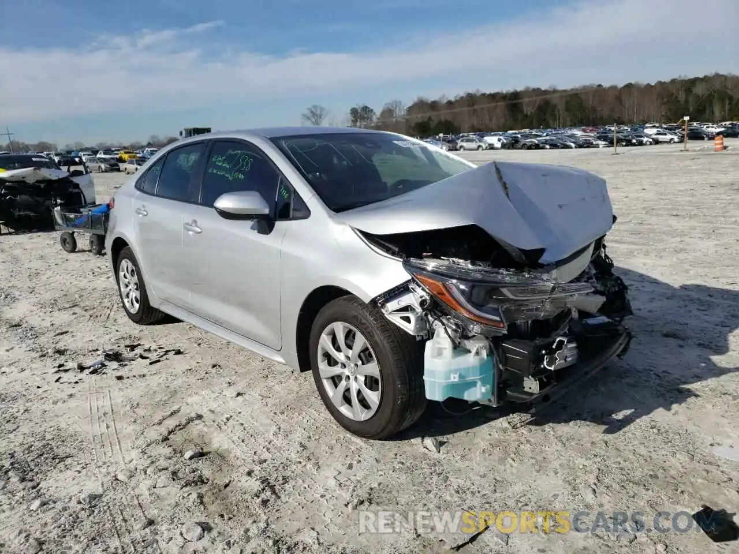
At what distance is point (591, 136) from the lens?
5975 cm

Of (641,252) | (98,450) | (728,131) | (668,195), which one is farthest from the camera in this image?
(728,131)

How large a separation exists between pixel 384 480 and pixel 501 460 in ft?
2.09

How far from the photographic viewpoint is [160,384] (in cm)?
438

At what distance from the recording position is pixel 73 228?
360 inches

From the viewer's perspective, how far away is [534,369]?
9.76 ft

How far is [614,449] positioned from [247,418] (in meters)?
2.15

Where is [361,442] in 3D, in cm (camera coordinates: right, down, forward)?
(-5, 95, 342)

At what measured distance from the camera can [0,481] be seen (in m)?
3.18

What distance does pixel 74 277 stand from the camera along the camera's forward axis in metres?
8.03

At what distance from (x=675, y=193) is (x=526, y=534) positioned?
1280 centimetres

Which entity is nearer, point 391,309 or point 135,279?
point 391,309

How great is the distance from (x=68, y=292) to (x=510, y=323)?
604 centimetres

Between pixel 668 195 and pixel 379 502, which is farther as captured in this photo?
pixel 668 195

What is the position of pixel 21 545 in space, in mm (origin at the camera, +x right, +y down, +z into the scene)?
(-1557, 1201, 2672)

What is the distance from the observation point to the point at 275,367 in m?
4.57

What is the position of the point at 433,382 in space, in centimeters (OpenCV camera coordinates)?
(32, 52, 296)

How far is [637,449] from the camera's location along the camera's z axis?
3193 mm

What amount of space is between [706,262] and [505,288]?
5093 mm

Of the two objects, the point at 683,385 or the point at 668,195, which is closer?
the point at 683,385

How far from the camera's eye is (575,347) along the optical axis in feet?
10.4

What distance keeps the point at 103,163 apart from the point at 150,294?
1866 inches

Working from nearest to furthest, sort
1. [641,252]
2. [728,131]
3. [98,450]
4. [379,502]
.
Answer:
1. [379,502]
2. [98,450]
3. [641,252]
4. [728,131]
